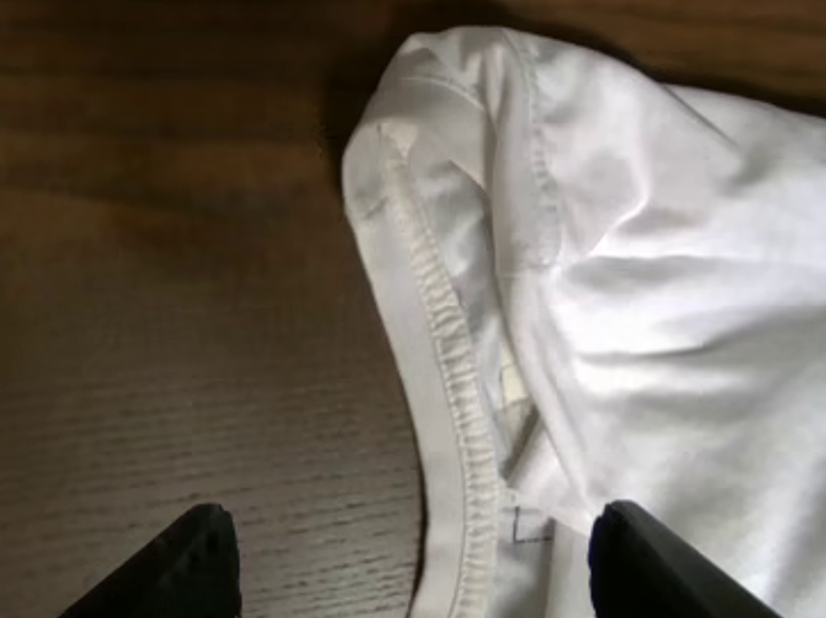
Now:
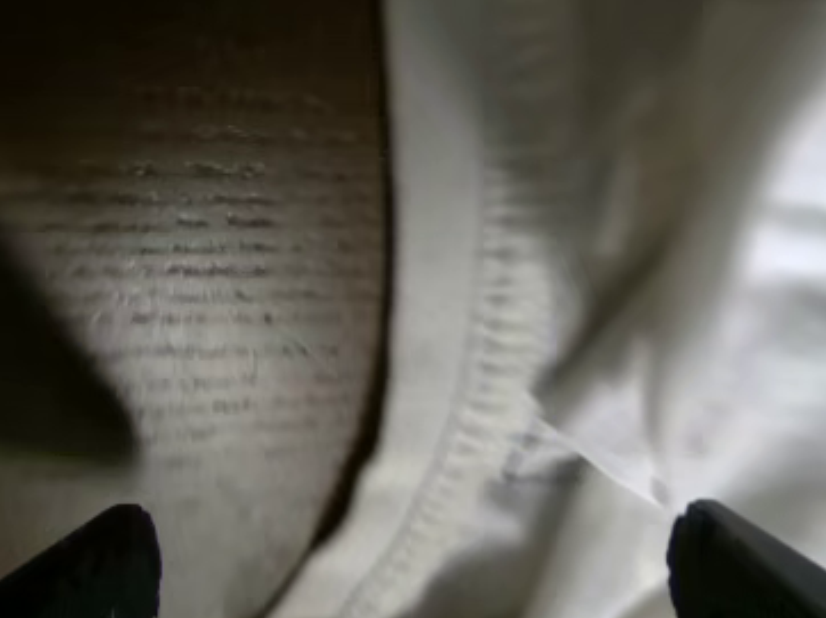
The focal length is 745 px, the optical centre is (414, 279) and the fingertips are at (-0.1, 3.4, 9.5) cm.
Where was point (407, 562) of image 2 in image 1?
[468, 599]
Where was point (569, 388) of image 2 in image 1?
[520, 468]
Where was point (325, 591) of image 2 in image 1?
out of view
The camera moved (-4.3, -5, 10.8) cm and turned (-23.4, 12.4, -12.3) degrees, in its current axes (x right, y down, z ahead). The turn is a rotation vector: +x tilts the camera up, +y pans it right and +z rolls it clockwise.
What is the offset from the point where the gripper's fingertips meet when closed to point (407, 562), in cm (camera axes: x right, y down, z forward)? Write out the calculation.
Match in image 1: (468, 599)
Lens distortion: small
Corrected for the turn = (468, 599) rotated by (23.4, -12.4, 12.3) degrees = (274, 267)
Parallax in y = 267 - 562 = -295 px
Pixels from centre = 267 - 279 = -12 px
Depth = (focal length * move down - pixels from centre * move ahead) / parallax = (745 * (-5) - (-12) * 10.8) / (-295) = (-3725 - (-129.6)) / (-295) = -3595.4 / (-295) = 12.2 cm
Right of the camera = (x - centre x) * depth / focal length = (407 - 414) * 12.2 / 745 = -0.1 cm
Down from the camera = (y - centre y) * depth / focal length = (562 - 279) * 12.2 / 745 = 4.6 cm
Offset = (right, down, depth) - fingertips = (-0.1, 4.6, 12.2) - (-0.1, 3.4, 9.5) = (0.0, 1.2, 2.7) cm
Between the fingers? no
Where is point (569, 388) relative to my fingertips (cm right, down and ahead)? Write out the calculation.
Match in image 1: (520, 468)
Lens distortion: small
Corrected for the turn = (520, 468) rotated by (23.4, -12.4, 12.3) degrees = (347, 160)
Parallax in y = 160 - 388 = -228 px
Pixels from centre = 160 - 279 = -119 px
Depth = (focal length * move down - pixels from centre * move ahead) / parallax = (745 * (-5) - (-119) * 10.8) / (-228) = (-3725 - (-1285.2)) / (-228) = -2439.8 / (-228) = 10.7 cm
Right of the camera = (x - centre x) * depth / focal length = (569 - 414) * 10.7 / 745 = 2.2 cm
Down from the camera = (y - centre y) * depth / focal length = (388 - 279) * 10.7 / 745 = 1.6 cm
Offset = (right, down, depth) - fingertips = (2.2, 1.6, 10.7) - (-0.1, 3.4, 9.5) = (2.3, -1.8, 1.2) cm
Between the fingers? no
